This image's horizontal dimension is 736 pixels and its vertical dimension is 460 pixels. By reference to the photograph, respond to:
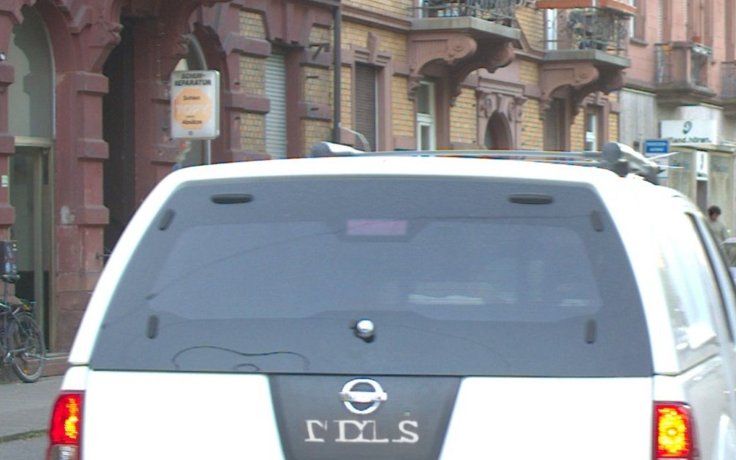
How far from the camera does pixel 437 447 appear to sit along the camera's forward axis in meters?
6.17

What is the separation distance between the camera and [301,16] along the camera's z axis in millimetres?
31248

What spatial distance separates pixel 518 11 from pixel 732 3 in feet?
51.5

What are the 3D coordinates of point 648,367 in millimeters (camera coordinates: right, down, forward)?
(689, 335, 6046)

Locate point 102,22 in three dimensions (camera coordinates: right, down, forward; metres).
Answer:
(-2.76, -2.15, 25.90)

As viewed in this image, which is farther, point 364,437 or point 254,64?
point 254,64

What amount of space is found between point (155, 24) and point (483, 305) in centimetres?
2179

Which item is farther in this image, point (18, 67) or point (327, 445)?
point (18, 67)

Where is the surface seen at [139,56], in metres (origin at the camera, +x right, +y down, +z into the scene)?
(-2.55, -1.92, 27.80)

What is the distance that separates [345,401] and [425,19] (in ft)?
95.9

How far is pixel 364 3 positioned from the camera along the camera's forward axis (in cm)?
3295

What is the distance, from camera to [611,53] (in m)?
41.5

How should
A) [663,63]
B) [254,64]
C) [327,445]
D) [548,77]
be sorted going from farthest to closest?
[663,63]
[548,77]
[254,64]
[327,445]

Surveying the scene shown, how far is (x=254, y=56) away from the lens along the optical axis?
2962 cm

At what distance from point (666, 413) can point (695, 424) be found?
130 millimetres

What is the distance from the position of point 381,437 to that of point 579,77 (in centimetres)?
3588

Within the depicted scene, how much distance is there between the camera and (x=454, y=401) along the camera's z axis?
6.20 m

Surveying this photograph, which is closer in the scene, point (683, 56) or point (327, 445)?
point (327, 445)

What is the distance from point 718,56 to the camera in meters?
50.0

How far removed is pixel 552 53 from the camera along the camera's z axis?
134 ft

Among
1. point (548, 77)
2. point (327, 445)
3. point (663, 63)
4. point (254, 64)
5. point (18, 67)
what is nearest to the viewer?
point (327, 445)

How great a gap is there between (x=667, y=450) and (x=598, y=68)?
35.9m

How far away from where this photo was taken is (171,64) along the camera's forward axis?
27.7 m
